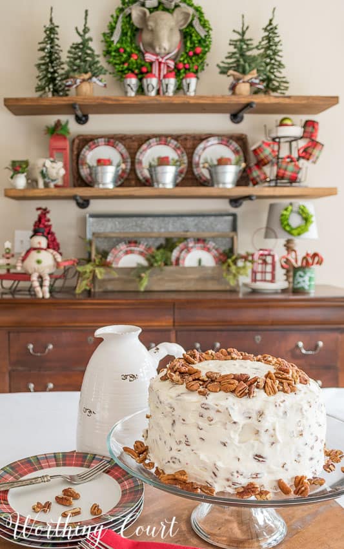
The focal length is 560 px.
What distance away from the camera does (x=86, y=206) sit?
9.80 ft

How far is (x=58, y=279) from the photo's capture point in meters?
2.98

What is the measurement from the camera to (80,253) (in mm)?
3018

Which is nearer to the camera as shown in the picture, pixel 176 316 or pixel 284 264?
pixel 176 316

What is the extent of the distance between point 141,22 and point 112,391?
8.00 feet

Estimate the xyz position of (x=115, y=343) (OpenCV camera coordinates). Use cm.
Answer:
(-10, 12, 97)

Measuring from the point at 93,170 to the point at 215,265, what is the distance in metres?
0.78

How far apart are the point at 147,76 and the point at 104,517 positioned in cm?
241

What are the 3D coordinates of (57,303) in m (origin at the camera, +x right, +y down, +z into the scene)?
(-0.50, 0.13, 2.44)

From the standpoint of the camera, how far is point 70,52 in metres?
2.78

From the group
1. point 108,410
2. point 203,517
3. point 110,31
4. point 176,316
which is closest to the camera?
point 203,517

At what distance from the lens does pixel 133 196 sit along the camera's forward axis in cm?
276

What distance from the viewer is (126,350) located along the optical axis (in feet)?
3.17

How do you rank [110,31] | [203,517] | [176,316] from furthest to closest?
1. [110,31]
2. [176,316]
3. [203,517]

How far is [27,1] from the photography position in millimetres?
2939

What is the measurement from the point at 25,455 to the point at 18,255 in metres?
2.05

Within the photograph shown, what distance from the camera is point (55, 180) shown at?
2.78 meters

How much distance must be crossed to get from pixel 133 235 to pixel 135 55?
923mm

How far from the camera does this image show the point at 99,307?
2445mm

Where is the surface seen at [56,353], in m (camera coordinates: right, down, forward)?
(-0.51, 0.35, 2.45)

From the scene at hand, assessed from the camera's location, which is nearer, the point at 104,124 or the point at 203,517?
the point at 203,517

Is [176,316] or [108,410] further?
[176,316]

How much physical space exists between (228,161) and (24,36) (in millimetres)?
1280
